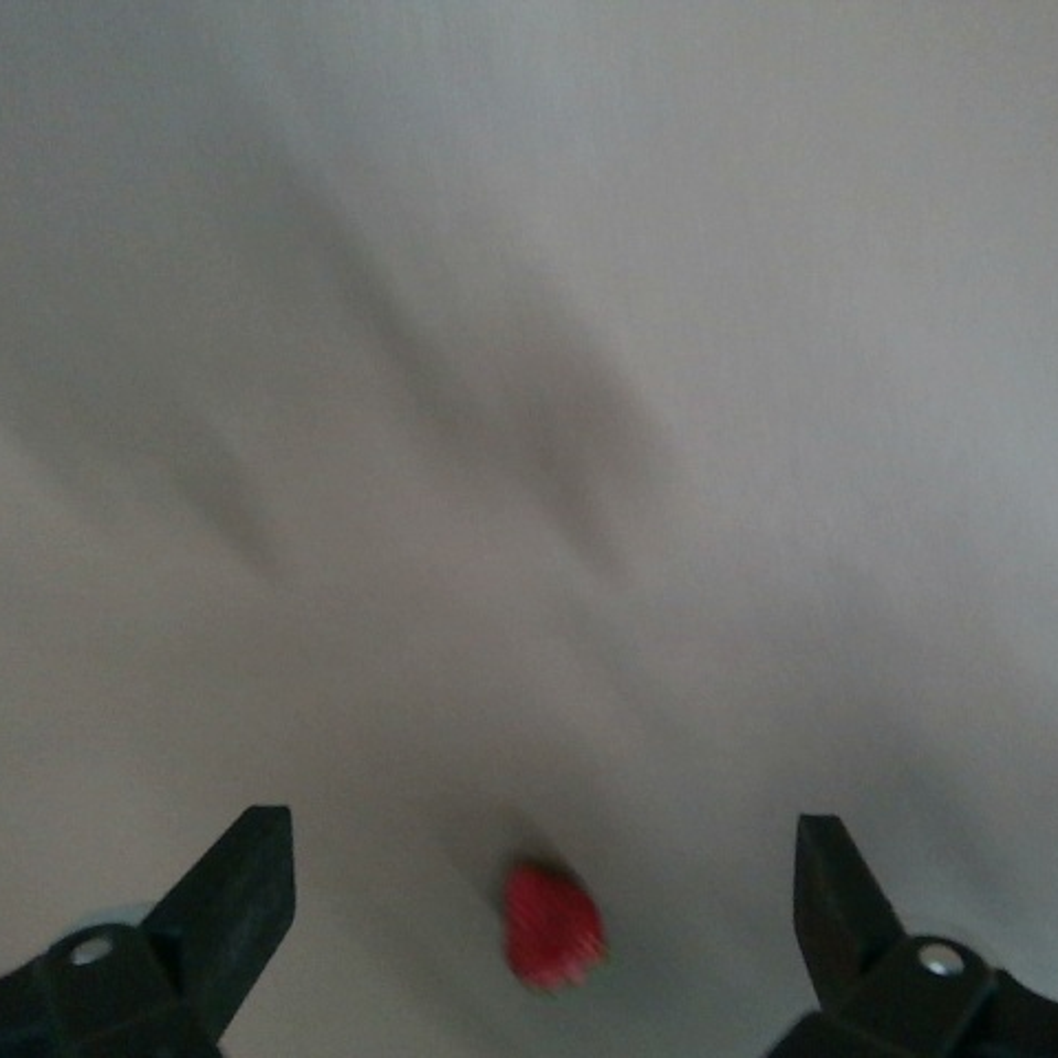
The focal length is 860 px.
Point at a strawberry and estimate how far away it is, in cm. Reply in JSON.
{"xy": [549, 924], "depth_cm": 25.8}
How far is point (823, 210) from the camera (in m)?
0.215
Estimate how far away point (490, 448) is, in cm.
23.2
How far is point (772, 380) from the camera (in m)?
0.228
